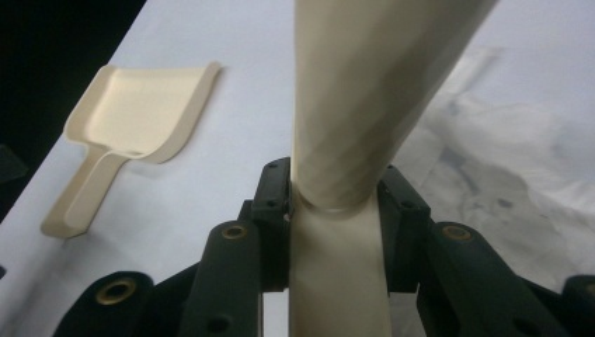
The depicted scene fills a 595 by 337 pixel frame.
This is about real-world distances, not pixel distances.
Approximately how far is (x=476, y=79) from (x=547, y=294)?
143 millimetres

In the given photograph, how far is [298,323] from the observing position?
7.4cm

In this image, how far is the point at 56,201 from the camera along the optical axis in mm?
258

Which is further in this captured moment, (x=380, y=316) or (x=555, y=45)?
(x=555, y=45)

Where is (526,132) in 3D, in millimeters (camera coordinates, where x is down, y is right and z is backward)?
(-18, 115, -150)

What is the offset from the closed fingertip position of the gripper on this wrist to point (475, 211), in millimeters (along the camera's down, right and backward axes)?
(12, 77, -34)

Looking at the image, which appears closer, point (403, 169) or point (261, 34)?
point (403, 169)

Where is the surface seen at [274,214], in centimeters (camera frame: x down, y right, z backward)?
(1.2, -0.6, -7.9)

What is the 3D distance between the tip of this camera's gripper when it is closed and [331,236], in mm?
30

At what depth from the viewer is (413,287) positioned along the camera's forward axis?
0.268 ft

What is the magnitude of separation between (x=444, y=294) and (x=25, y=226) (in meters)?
0.398

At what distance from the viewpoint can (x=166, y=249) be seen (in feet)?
0.716

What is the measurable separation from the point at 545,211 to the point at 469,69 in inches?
3.45

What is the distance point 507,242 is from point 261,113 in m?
0.172

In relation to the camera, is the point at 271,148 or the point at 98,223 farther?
the point at 98,223

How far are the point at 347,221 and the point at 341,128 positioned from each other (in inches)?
1.57

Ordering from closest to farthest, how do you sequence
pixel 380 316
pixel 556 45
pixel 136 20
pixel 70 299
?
pixel 380 316 < pixel 556 45 < pixel 70 299 < pixel 136 20

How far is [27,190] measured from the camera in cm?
34.1

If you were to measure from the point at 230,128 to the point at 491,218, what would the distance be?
0.182m

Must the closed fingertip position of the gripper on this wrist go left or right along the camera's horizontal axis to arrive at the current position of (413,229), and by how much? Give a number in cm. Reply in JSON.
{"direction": "right", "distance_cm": 2.1}

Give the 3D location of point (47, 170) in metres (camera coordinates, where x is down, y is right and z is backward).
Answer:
(0.001, -0.280, -0.340)

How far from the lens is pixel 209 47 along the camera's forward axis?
29.7cm

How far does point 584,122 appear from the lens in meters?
0.142

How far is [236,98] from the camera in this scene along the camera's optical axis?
250 millimetres

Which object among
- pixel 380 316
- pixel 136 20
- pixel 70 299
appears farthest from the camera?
pixel 136 20

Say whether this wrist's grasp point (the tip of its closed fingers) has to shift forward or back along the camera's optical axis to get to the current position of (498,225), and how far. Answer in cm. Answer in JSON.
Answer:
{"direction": "forward", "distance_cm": 2.7}

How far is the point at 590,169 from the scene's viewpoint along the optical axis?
5.28 inches
